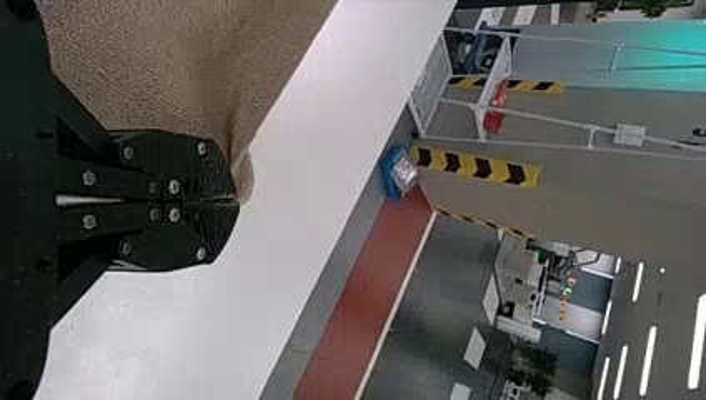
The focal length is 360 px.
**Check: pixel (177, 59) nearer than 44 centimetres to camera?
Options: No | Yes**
Yes

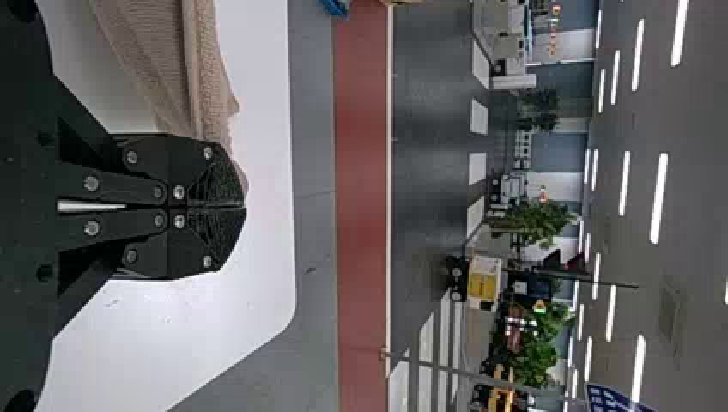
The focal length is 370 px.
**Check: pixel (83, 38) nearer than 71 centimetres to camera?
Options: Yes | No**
Yes

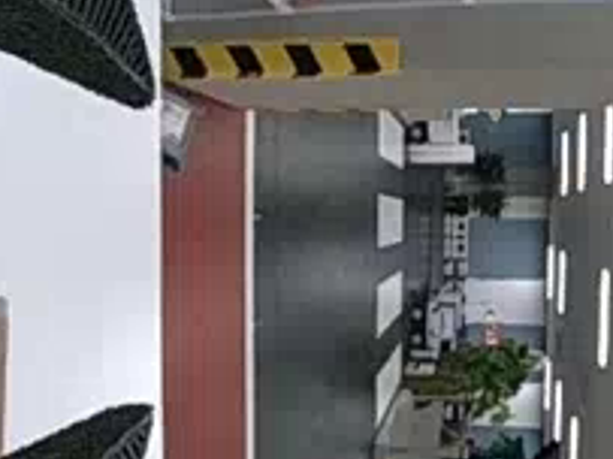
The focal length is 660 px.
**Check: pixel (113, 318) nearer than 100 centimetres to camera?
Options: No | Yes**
Yes

